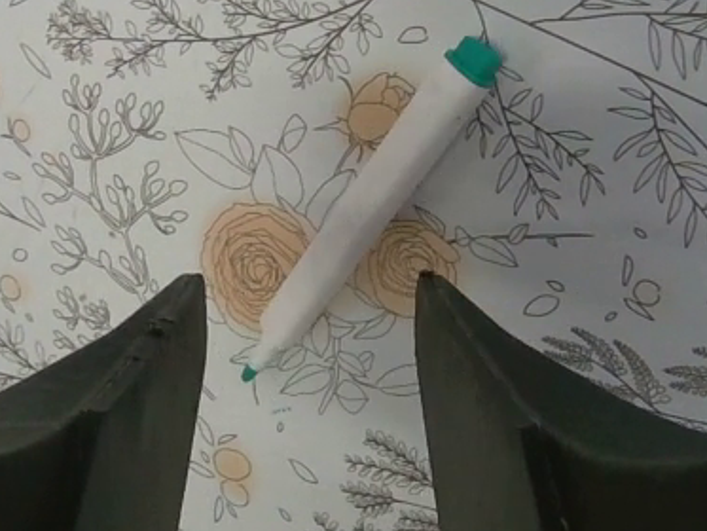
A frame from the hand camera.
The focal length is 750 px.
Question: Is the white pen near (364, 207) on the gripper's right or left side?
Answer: Confirmed: right.

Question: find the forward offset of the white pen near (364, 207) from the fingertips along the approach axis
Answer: 1.4 in forward.

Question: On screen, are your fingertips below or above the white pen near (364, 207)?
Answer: The fingertips appear below the white pen near (364, 207) in the image.

